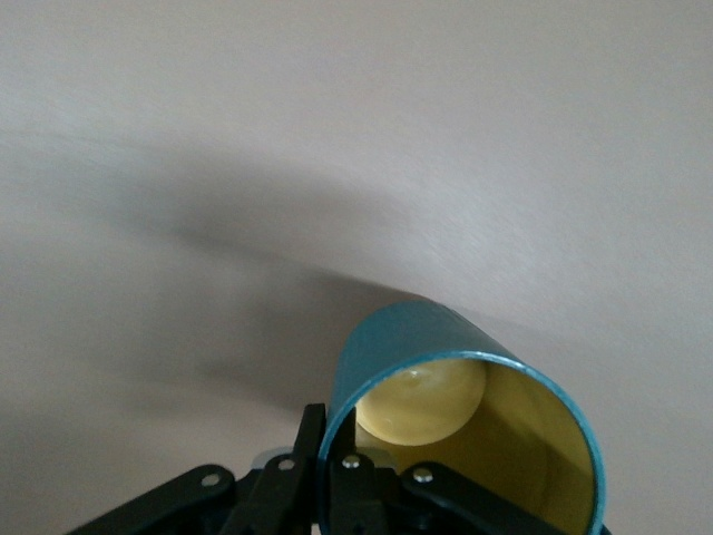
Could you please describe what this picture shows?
A black robotic gripper is holding a blue cup with a yellowish interior over a plain, pale surface with a soft shadow on it.

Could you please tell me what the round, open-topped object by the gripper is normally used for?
Holding drinks

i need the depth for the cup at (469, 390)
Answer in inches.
I'd say 8.1 in.

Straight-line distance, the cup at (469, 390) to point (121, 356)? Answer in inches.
It's about 7.1 in.

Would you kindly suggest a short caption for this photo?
Gripper holding a blue cup

